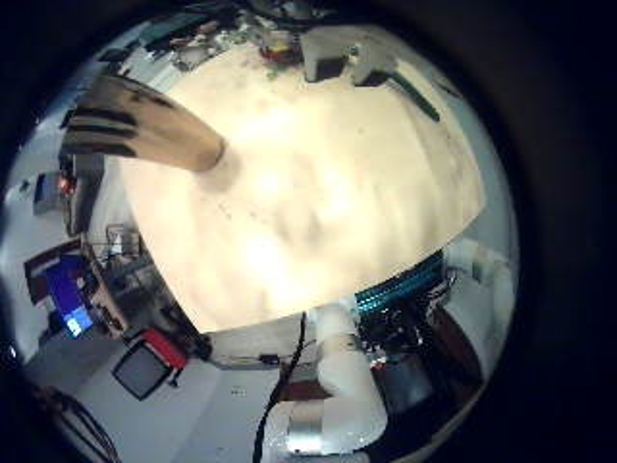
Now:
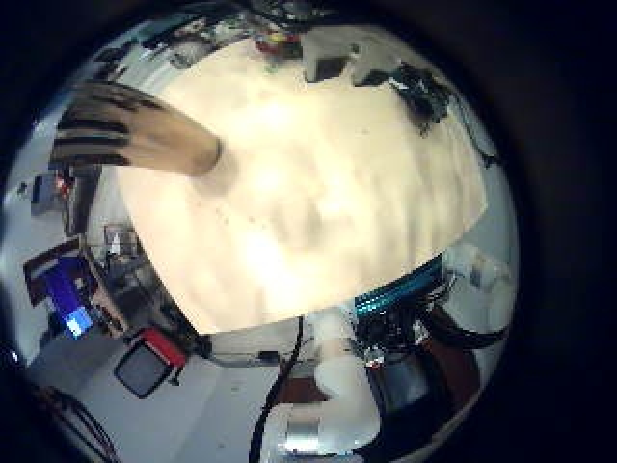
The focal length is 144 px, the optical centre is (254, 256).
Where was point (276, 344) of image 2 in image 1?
[277, 346]
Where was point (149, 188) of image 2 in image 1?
[152, 186]
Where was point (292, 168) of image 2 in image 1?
[292, 166]
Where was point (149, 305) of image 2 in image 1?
[149, 306]
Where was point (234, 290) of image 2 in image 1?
[235, 287]
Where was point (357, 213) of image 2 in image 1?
[357, 209]
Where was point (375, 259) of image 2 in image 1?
[375, 256]
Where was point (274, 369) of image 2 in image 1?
[275, 371]
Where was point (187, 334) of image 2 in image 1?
[188, 335]
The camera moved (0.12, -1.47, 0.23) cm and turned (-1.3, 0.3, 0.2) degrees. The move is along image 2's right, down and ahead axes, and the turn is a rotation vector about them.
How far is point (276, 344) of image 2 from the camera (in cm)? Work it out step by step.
Same point in image 1: (277, 346)
Lens distortion: too large to triangulate
Estimated depth ≈ 134.7 cm
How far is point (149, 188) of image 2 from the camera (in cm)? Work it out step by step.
Same point in image 1: (152, 186)
Lens distortion: too large to triangulate
Estimated depth ≈ 31.2 cm
